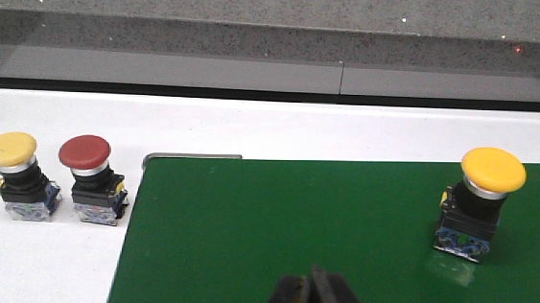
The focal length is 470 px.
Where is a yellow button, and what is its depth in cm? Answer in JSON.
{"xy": [491, 168], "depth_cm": 30.3}
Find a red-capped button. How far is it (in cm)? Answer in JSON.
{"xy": [83, 151], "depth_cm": 37.6}
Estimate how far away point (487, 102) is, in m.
0.59
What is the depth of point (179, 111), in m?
0.55
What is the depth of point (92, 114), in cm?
52.9
